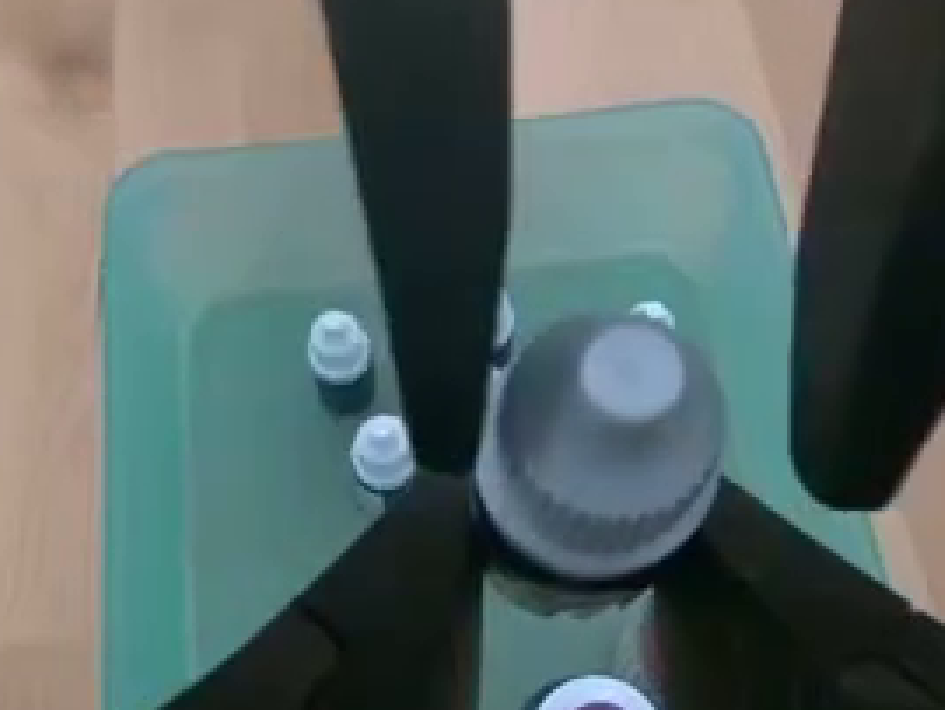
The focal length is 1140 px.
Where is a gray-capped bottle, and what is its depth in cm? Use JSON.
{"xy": [600, 438], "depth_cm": 7.5}
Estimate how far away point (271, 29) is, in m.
0.429
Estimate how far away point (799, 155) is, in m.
0.403
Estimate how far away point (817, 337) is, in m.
0.069
